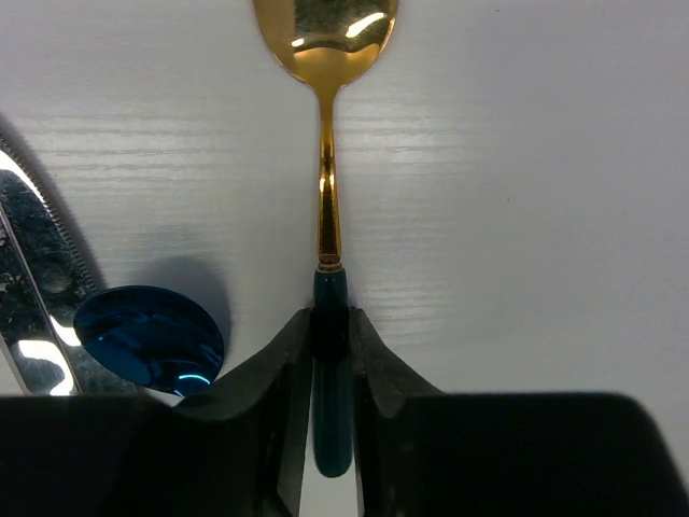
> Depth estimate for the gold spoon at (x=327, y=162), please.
Roughly 13.2 centimeters.
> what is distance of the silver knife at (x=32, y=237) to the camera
Roughly 12.7 centimeters.
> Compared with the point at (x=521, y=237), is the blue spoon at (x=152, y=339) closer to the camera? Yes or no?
Yes.
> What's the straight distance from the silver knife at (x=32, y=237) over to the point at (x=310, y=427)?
Roughly 11.2 centimeters.
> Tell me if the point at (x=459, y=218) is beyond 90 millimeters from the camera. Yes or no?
Yes.
